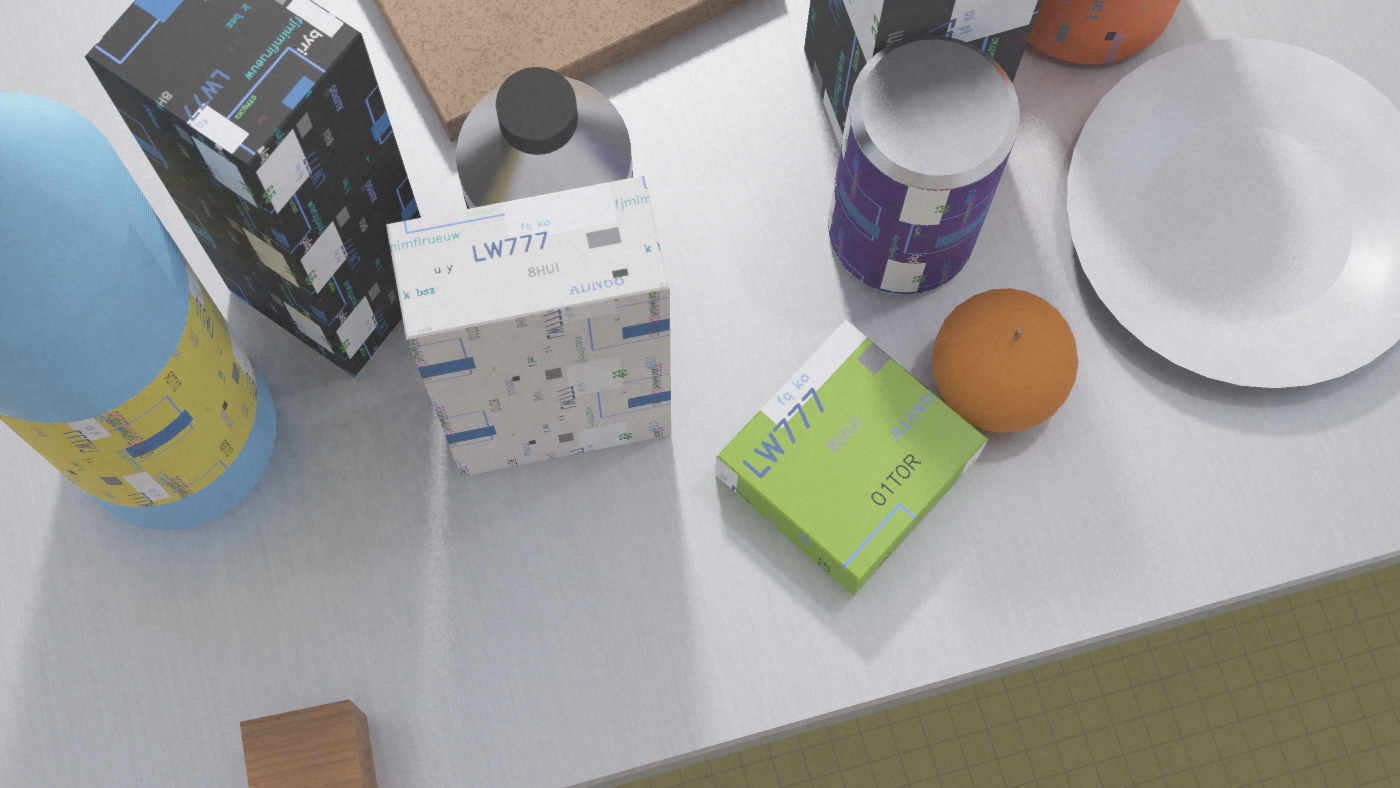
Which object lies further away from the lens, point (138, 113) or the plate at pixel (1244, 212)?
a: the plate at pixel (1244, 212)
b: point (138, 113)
a: the plate at pixel (1244, 212)
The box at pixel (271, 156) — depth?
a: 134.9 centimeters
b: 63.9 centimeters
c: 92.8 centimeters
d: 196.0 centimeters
b: 63.9 centimeters
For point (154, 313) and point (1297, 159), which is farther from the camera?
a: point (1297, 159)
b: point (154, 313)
a: point (1297, 159)
